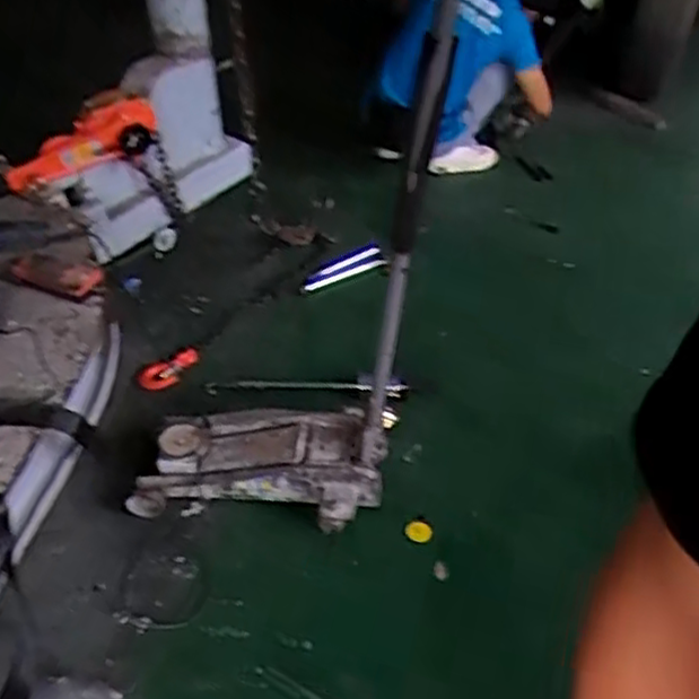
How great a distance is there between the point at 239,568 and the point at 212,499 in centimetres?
16.1

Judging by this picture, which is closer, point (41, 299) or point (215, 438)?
point (41, 299)

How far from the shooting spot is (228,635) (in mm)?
1508

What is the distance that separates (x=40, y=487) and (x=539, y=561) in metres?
1.004

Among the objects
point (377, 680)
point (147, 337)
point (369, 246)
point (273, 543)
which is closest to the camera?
point (377, 680)

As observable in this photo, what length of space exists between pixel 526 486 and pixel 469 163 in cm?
145.5

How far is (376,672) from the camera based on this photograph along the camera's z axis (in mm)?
1437

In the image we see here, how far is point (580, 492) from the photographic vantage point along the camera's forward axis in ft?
5.658

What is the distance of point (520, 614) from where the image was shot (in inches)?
64.20

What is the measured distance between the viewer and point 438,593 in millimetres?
1660

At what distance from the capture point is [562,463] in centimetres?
176.2

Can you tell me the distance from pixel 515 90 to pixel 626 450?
152.1 centimetres

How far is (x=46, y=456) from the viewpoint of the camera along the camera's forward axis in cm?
128.8

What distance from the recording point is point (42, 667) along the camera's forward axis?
4.930ft

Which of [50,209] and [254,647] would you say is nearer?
[254,647]

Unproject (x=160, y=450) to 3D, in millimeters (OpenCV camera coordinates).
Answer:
(-405, 216, 1732)

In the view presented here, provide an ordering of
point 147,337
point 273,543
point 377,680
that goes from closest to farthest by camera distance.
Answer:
point 377,680, point 273,543, point 147,337

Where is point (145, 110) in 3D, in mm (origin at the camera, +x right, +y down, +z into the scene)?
(-466, -546, 1851)

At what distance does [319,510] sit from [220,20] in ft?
4.223

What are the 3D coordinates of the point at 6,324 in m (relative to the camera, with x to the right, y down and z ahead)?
(-0.603, -0.043, 1.424)

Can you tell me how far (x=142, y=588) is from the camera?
5.406 ft

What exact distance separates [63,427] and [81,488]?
0.492 meters
